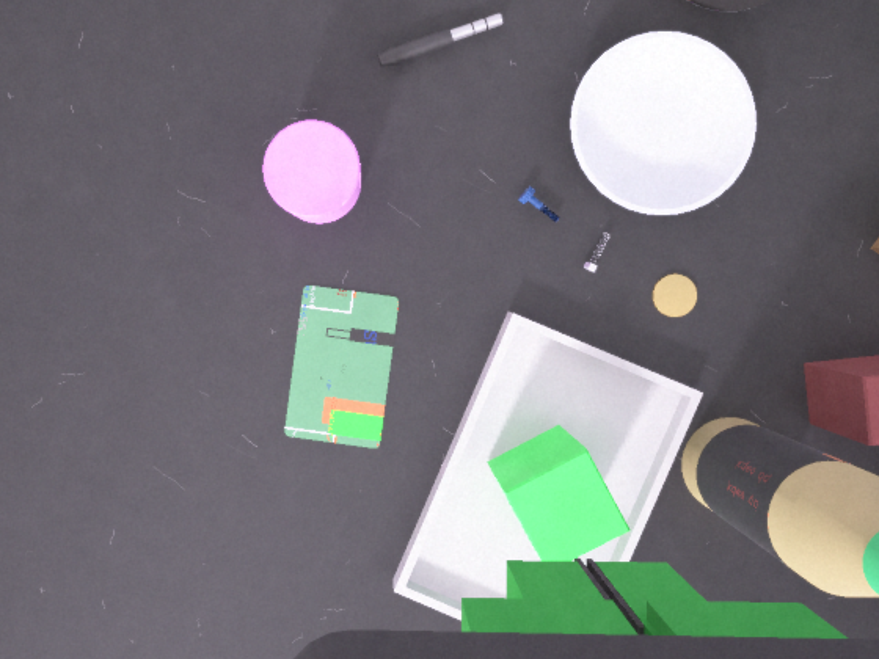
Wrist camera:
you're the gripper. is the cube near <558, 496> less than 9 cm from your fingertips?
No
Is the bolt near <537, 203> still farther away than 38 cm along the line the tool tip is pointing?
No
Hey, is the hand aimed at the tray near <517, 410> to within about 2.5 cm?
No
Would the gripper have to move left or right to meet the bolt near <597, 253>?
Right
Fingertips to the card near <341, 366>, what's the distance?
23.2 cm
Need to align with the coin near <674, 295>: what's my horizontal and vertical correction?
Right by 12.5 cm, up by 5.0 cm
